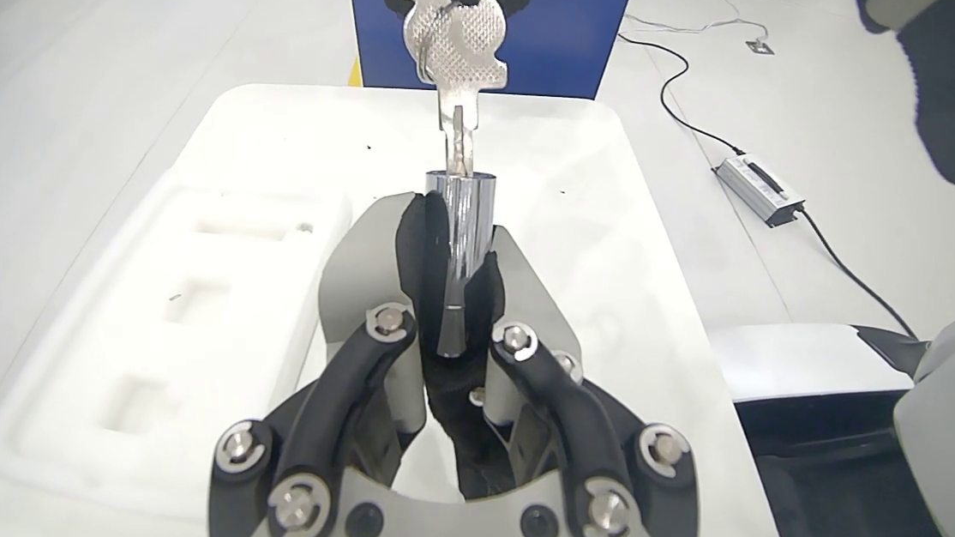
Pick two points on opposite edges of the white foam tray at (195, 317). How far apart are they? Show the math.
Actual size ~ 29.1 cm
Edges: (77, 496), (282, 196)
Size in the image = sqrt((282 - 77)**2 + (496 - 196)**2) = 363 px
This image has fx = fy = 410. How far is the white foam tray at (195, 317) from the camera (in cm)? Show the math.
Depth = focal length * actual size / size in the image = 410 * 29.1 / 363 = 32.9 cm
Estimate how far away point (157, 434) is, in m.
0.280
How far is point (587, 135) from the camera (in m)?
0.583
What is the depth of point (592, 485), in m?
0.061
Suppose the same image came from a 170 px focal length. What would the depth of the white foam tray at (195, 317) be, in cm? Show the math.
Depth = focal length * actual size / size in the image = 170 * 29.1 / 363 = 13.6 cm
